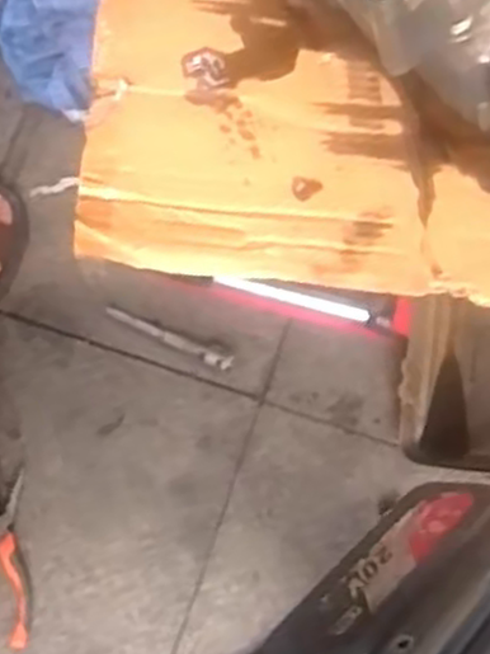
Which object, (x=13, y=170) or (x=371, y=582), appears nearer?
(x=371, y=582)

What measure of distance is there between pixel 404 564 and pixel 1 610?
1.846ft

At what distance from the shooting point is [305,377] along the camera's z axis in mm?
862

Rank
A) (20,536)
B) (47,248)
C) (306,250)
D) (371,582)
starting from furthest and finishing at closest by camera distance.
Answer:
(47,248) → (20,536) → (306,250) → (371,582)

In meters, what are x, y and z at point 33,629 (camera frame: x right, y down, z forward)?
(-0.181, 0.260, 0.795)

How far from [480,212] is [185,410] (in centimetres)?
39.7

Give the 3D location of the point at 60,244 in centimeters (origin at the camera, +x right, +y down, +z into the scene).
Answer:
(-17.6, -7.8, 89.8)

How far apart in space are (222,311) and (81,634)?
0.313 m

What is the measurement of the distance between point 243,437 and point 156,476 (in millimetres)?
86

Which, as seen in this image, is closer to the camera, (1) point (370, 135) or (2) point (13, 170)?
(1) point (370, 135)

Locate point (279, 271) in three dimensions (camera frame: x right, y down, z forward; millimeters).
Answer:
(20, -31, 522)

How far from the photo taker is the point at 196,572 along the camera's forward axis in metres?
0.815

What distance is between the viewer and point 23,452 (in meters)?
0.833

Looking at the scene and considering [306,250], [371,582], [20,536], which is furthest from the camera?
[20,536]

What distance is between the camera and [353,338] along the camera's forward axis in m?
0.869

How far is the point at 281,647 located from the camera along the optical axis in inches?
12.21

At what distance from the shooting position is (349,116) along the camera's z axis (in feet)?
1.812

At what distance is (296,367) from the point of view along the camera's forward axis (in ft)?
2.837

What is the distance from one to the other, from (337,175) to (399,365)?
35.5 cm

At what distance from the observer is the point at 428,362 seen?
0.829 metres

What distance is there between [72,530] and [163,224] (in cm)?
39.4

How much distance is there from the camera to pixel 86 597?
31.70 inches

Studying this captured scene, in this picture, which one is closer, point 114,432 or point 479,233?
point 479,233
